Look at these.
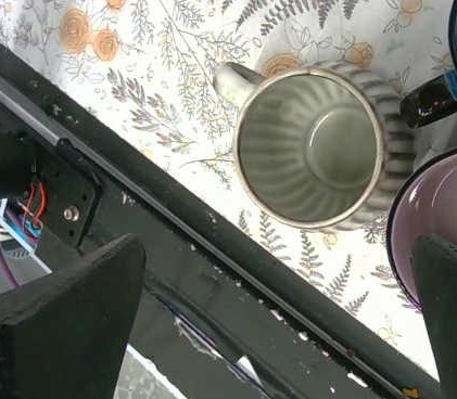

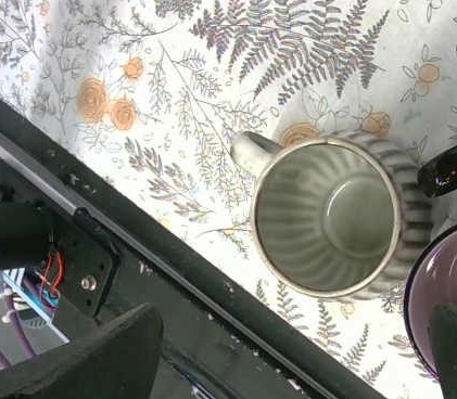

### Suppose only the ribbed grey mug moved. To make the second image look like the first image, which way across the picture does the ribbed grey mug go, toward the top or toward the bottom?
toward the top

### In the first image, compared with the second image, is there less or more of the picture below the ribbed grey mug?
more

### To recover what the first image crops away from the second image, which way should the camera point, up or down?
up

